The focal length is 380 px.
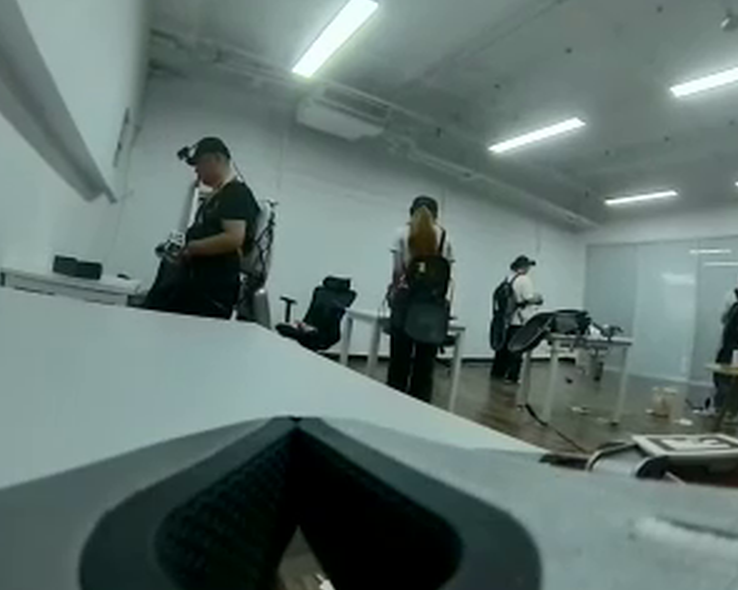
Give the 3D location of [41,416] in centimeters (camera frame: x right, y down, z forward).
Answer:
(-28.7, 12.4, 26.1)

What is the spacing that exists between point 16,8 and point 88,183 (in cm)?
231.4

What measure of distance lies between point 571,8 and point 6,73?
13.378 ft

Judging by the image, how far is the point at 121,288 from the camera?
4.527ft

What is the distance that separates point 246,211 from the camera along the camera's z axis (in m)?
1.70

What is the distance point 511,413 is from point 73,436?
11.556ft

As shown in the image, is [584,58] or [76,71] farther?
[584,58]

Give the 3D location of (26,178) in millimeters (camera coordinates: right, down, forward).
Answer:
(-1488, -470, 1170)

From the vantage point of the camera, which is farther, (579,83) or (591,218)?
(591,218)

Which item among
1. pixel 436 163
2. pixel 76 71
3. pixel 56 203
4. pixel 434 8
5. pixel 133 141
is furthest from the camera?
pixel 436 163

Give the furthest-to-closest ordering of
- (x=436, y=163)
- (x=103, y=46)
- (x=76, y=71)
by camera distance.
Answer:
1. (x=436, y=163)
2. (x=103, y=46)
3. (x=76, y=71)

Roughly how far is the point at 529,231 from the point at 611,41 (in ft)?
12.69

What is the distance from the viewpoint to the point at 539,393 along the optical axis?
415.7 cm

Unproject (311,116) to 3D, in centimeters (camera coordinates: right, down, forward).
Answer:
(-61.9, -207.7, 402.1)

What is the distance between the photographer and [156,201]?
135.89 inches

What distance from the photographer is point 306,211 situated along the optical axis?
4.41 m

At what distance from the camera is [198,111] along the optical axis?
3613 mm

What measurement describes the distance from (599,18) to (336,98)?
9.226 feet

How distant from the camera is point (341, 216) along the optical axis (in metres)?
4.69

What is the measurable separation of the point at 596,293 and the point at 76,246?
25.395 feet

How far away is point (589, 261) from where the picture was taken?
6.78 metres

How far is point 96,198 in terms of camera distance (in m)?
2.72

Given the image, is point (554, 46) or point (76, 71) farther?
point (554, 46)
